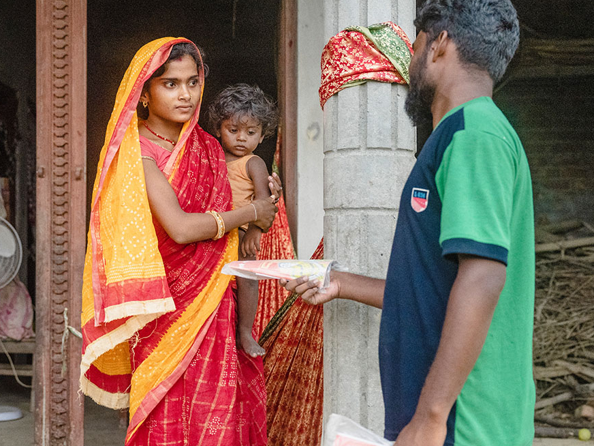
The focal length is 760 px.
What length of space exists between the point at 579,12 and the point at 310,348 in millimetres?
4611

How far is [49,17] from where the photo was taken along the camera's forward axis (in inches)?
150

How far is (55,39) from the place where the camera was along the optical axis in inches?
151

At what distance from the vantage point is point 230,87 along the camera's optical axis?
3.04 metres

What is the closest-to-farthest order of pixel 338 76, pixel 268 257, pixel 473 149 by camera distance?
1. pixel 473 149
2. pixel 338 76
3. pixel 268 257

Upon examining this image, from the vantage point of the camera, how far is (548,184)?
6.69 meters

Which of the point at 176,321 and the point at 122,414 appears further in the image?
the point at 122,414

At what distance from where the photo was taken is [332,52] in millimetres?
2280

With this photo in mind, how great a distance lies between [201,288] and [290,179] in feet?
4.41

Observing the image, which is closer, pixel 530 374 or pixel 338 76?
pixel 530 374

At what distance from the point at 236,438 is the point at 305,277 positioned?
840 mm

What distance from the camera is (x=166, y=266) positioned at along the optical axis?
250 cm

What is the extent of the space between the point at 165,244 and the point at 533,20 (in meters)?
4.70

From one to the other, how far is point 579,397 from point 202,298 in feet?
12.3

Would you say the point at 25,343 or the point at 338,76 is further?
the point at 25,343

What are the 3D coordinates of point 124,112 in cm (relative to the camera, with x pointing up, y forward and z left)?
(35, 244, 55)

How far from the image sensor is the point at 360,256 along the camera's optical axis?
221cm

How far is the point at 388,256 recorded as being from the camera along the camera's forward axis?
2227 mm

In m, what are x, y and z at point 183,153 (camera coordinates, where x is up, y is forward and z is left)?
(0.23, 2.55, 0.38)

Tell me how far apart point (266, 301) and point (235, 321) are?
539mm

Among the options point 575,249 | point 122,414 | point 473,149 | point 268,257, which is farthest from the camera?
point 575,249

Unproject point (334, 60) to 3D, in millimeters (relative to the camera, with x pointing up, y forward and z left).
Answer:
(480, 2270, -109)

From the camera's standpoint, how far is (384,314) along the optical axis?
1.50 metres
